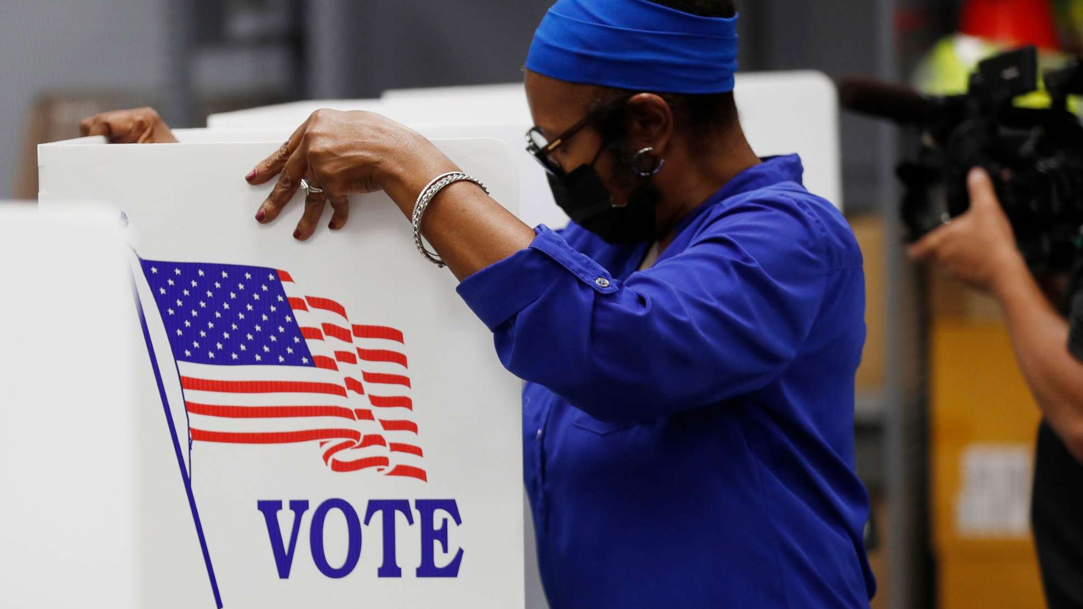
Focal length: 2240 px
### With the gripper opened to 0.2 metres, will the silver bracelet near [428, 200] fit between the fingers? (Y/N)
Y

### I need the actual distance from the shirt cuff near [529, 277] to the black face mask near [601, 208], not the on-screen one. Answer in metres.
0.28 metres

